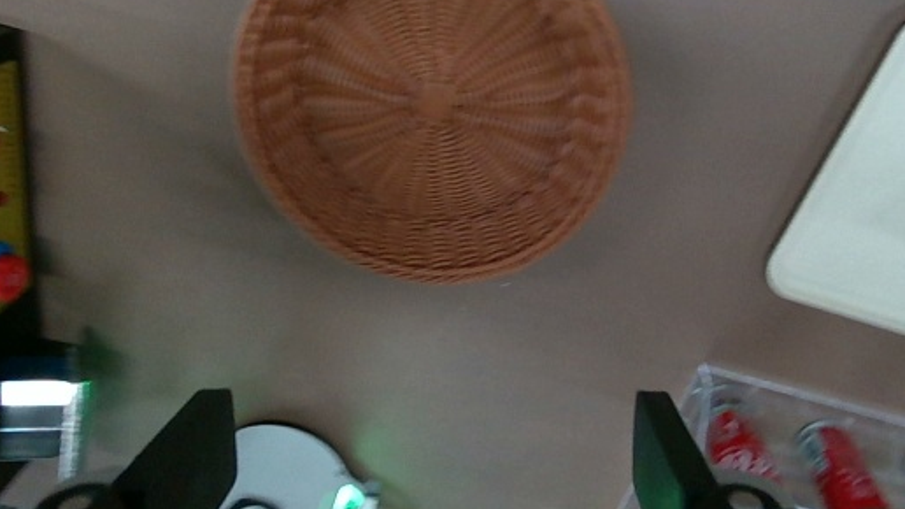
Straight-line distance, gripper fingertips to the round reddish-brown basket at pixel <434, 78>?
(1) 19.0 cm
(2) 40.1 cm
(2)
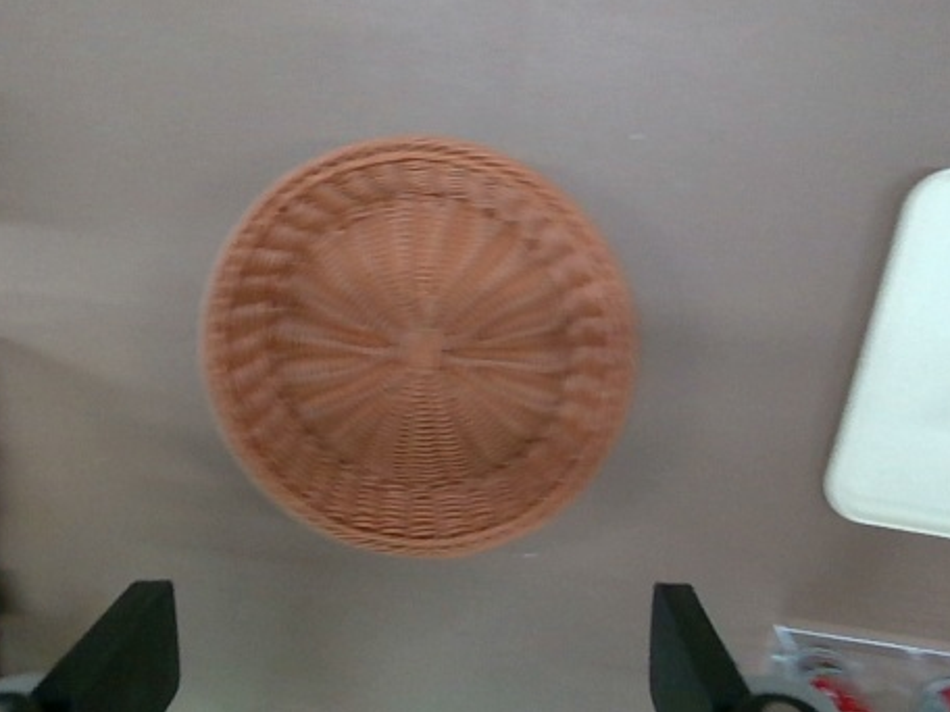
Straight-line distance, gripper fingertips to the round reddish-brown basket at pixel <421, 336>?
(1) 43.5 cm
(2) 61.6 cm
(1)
